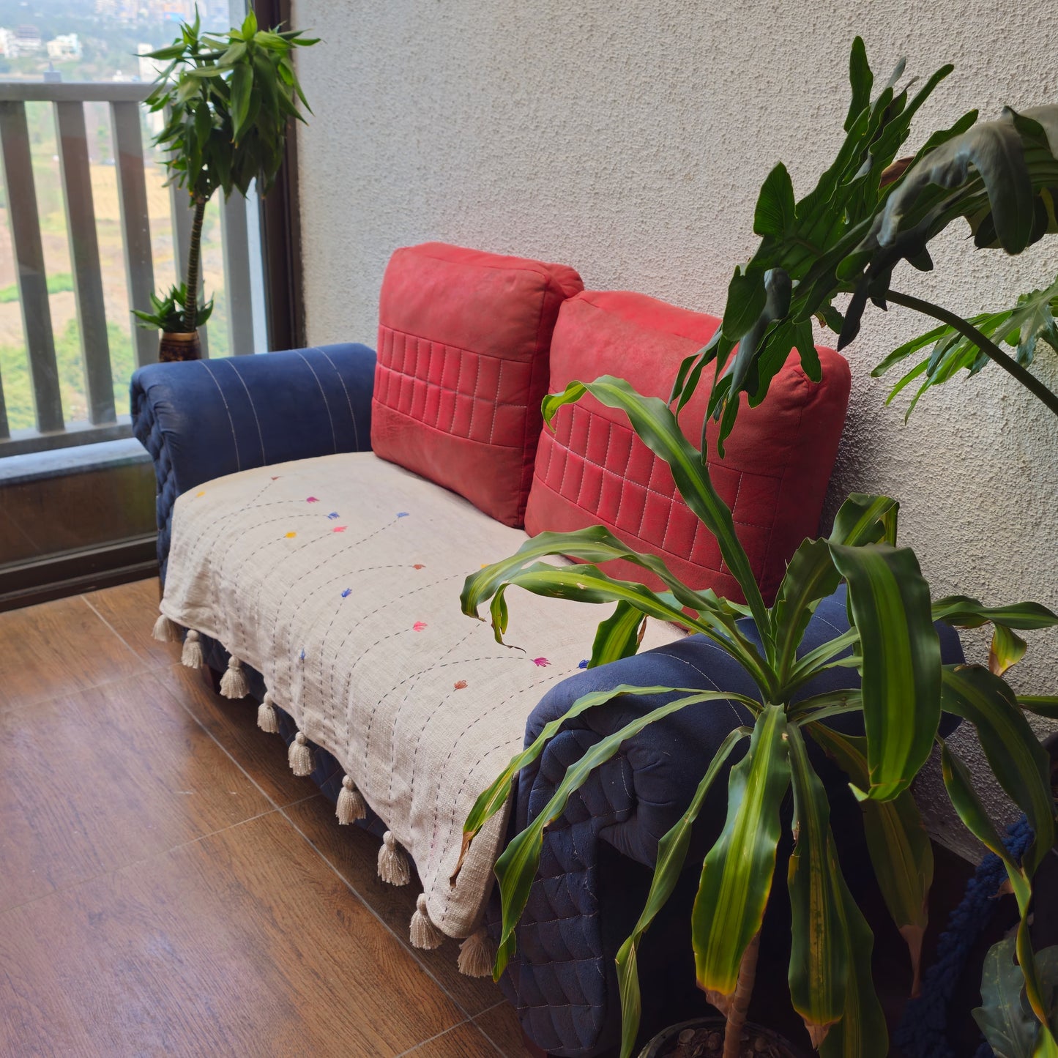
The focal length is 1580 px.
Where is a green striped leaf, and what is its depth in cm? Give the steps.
Location: (815, 905)
Edges: (793, 724), (821, 1041)
Apparent size = sqrt((821 - 793)^2 + (1041 - 724)^2) = 318 px
Actual size ≈ 41.0 cm
Distance from the camera = focal length * actual size / apparent size = 1580 * 41.0 / 318 = 203.7 cm
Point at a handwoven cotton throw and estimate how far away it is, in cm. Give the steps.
Location: (381, 642)
Edges: (241, 473), (504, 832)
Apparent size = sqrt((504 - 241)^2 + (832 - 473)^2) = 445 px
Actual size ≈ 82.7 cm
Distance from the camera = focal length * actual size / apparent size = 1580 * 82.7 / 445 = 293.6 cm
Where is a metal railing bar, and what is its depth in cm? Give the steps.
Location: (86, 261)
Edges: (64, 102), (102, 422)
Apparent size = sqrt((102 - 64)^2 + (422 - 102)^2) = 322 px
Actual size ≈ 83.8 cm
Distance from the camera = focal length * actual size / apparent size = 1580 * 83.8 / 322 = 411.2 cm
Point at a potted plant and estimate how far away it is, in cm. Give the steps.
Location: (218, 140)
Edges: (168, 359), (250, 13)
Apparent size = sqrt((250 - 168)^2 + (359 - 13)^2) = 356 px
Actual size ≈ 83.2 cm
Distance from the camera = focal length * actual size / apparent size = 1580 * 83.2 / 356 = 369.3 cm
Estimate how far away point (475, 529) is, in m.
3.25
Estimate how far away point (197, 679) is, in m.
3.61
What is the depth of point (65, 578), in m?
4.04
